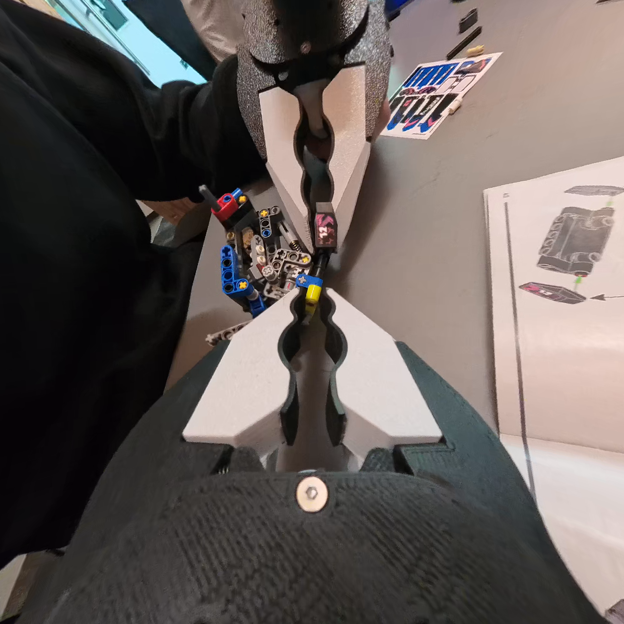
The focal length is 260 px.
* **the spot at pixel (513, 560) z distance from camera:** 4.2 centimeters
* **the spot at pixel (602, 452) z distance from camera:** 9.0 centimeters
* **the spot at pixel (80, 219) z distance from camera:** 23.8 centimeters
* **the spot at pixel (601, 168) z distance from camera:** 12.9 centimeters
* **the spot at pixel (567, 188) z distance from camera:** 13.2 centimeters
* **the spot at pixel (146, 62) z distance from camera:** 330.1 centimeters
